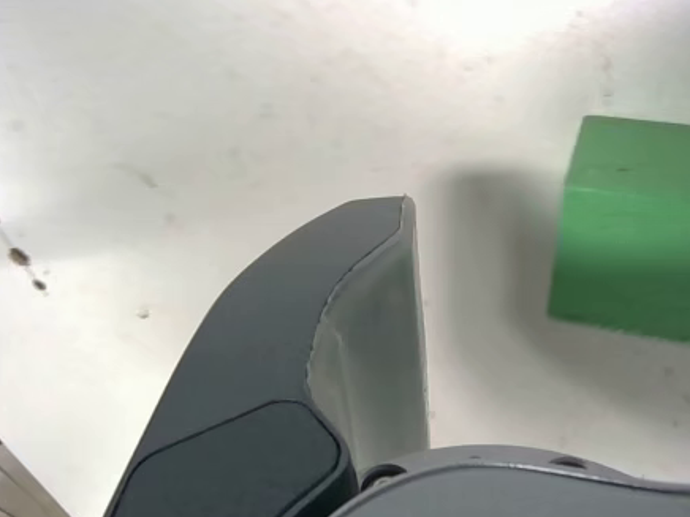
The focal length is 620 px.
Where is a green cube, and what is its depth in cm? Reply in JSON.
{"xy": [657, 226], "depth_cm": 13.6}
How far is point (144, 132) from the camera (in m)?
0.218
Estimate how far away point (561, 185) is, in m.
0.178
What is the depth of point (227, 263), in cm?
24.2
